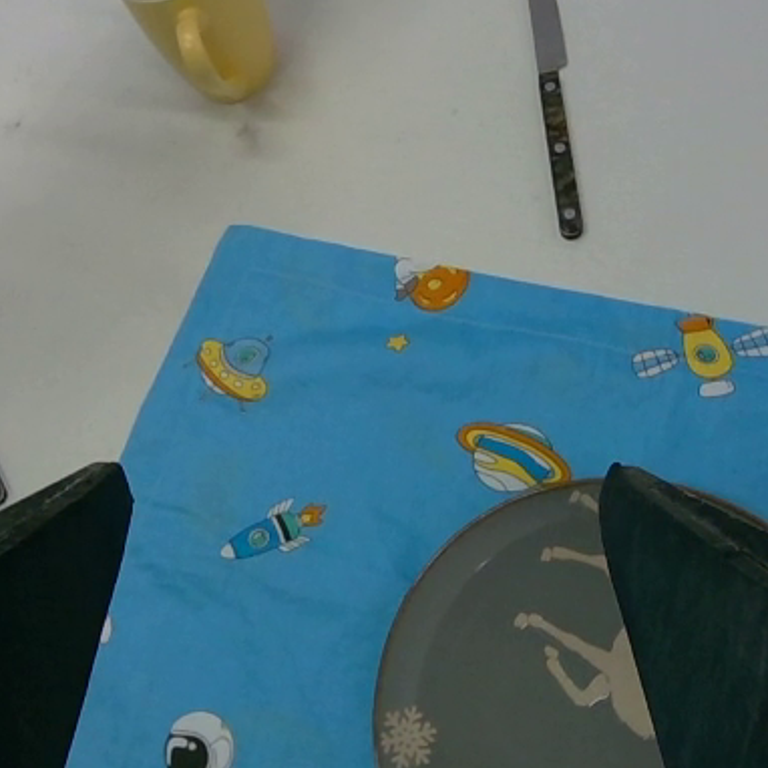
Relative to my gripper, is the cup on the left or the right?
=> Left.
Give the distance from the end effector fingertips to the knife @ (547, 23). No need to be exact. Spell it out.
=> Forty-four centimetres.
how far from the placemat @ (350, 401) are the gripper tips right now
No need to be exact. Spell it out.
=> Twenty-eight centimetres.
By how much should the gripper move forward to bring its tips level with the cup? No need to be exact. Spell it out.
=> Thirty-seven centimetres.
